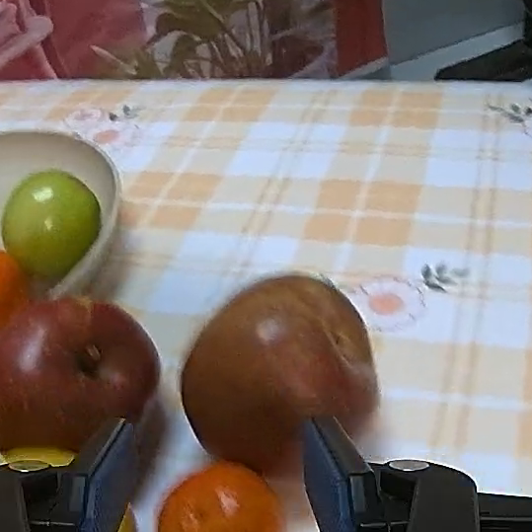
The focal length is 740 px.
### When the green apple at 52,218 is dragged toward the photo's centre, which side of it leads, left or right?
right

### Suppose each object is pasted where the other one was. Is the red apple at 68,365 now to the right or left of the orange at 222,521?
right

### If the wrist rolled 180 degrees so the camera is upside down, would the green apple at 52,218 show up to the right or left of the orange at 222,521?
right

